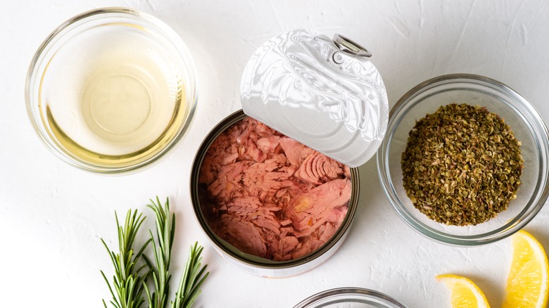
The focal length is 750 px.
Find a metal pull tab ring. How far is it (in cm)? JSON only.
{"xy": [350, 46], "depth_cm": 35.2}
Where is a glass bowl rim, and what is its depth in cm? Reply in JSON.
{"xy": [53, 44], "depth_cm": 39.6}
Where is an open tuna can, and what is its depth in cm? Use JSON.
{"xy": [290, 155], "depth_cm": 38.1}
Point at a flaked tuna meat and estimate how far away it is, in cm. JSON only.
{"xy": [272, 192], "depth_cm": 37.8}
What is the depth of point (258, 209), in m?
0.377
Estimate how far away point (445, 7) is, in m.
0.394
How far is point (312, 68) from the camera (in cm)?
36.2
